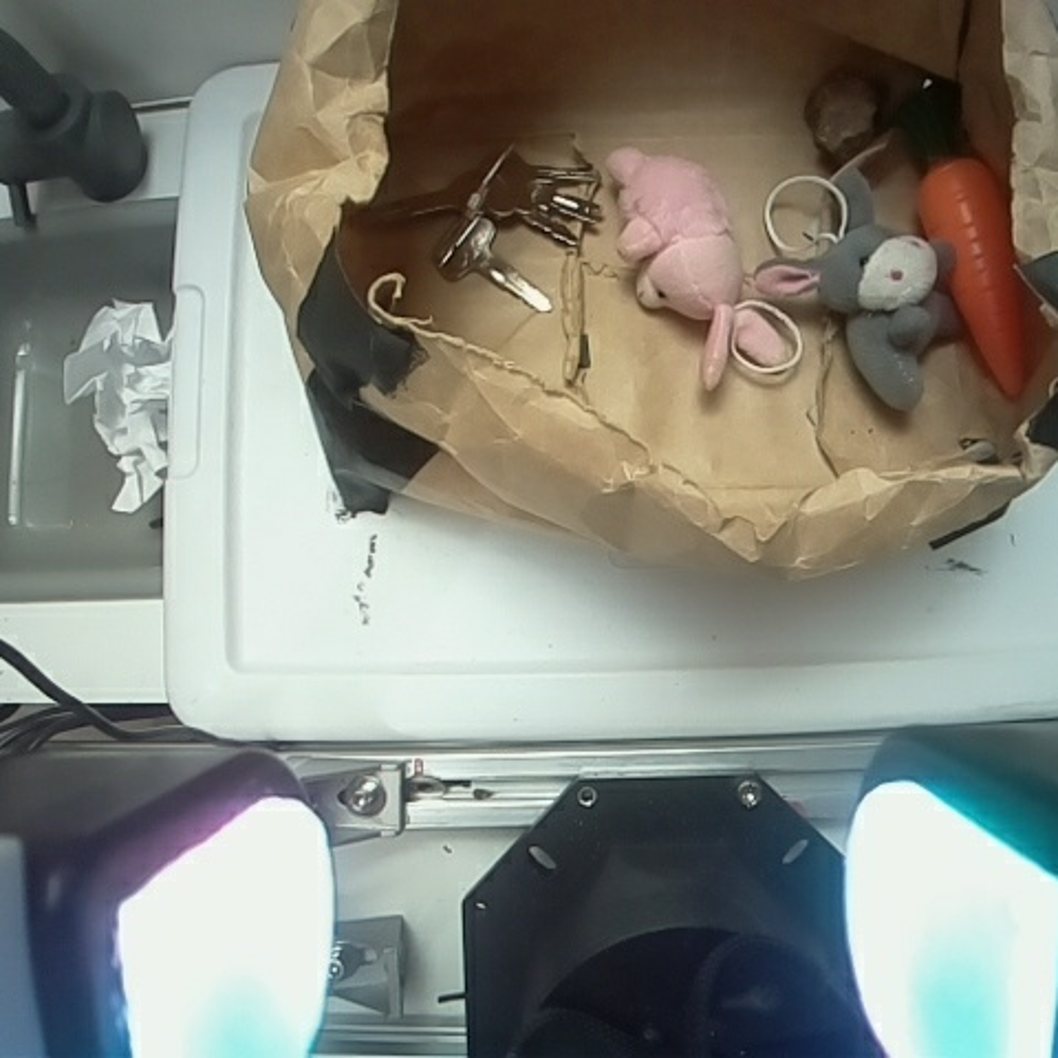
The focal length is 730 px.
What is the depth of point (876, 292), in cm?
26.1
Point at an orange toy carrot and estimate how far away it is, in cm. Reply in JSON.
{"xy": [964, 208], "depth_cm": 26.7}
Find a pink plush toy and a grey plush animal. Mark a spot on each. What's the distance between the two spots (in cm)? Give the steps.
Pink plush toy: pixel (675, 232), depth ~ 27.3 cm
Grey plush animal: pixel (876, 276), depth ~ 25.9 cm
Difference across the image ~ 7.4 cm
Depth difference = 27.3 - 25.9 = 1.4 cm
Total distance = sqrt(difference across the image**2 + depth difference**2) = sqrt(7.4**2 + 1.4**2) = 7.5 cm
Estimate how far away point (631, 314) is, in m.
0.301
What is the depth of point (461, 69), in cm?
28.7
